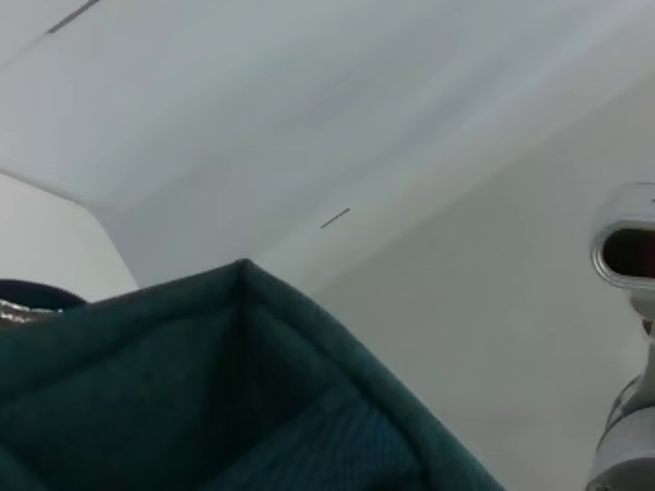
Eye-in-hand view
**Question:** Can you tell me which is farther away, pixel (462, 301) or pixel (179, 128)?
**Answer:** pixel (462, 301)

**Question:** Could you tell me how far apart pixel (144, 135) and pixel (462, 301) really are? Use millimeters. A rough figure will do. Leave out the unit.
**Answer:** 853

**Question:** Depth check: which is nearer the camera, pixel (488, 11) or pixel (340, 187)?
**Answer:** pixel (488, 11)

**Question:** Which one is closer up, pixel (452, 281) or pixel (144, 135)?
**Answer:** pixel (144, 135)

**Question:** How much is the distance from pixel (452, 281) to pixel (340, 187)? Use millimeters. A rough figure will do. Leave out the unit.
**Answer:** 440

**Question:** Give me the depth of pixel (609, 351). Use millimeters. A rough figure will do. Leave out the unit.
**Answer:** 1571

